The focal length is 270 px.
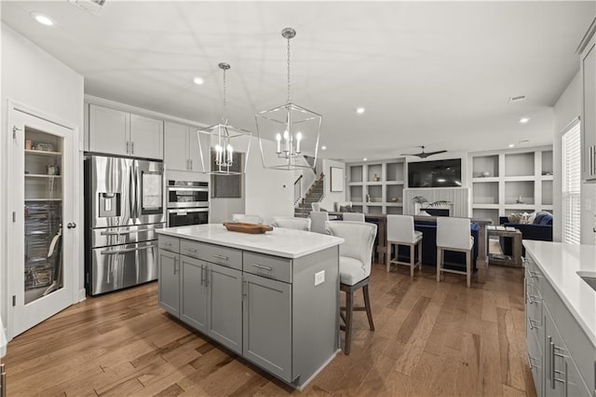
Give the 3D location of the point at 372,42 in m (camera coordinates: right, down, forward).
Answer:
(0.67, -1.40, 2.42)

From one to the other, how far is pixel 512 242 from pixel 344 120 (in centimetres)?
399

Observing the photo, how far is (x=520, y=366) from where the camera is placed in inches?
82.0

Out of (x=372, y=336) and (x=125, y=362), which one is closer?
(x=125, y=362)

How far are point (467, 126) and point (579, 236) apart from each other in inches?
118

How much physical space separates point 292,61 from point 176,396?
9.76ft

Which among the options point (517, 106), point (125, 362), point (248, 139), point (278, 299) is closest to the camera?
point (278, 299)

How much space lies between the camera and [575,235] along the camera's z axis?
10.2 ft

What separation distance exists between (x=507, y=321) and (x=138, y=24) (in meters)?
4.44

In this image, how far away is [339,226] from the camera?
8.81 feet

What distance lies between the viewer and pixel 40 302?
2723 mm

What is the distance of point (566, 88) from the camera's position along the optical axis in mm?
3359

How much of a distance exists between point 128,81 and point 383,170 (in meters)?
8.95

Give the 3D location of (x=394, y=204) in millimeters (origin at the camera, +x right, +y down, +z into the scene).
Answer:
(3617, 227, 10141)

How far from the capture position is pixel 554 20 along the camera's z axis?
2.09 meters

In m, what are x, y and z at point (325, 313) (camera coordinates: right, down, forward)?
(0.21, 0.87, 2.05)

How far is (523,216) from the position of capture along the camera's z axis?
577 centimetres

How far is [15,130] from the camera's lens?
241 centimetres

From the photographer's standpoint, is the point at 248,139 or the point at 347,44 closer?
the point at 347,44

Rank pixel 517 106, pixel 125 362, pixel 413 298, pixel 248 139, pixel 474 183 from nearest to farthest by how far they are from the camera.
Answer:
1. pixel 125 362
2. pixel 413 298
3. pixel 517 106
4. pixel 248 139
5. pixel 474 183

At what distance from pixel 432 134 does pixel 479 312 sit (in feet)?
13.7

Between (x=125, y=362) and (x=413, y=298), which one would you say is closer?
(x=125, y=362)

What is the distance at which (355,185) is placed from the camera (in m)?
11.4
